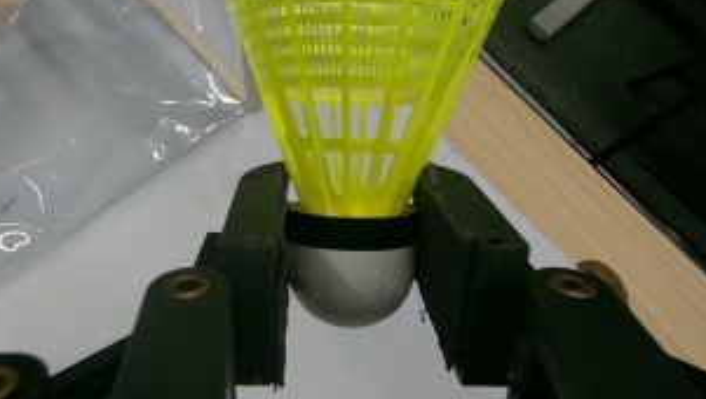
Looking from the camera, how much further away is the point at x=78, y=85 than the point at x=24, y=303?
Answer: 1.8 in
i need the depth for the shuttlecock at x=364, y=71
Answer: 2.8 in
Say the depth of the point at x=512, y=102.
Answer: 16.8 in
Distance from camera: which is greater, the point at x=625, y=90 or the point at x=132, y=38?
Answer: The point at x=625, y=90
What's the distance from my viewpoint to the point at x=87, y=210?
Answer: 11.2 in
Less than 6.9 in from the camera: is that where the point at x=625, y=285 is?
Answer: No
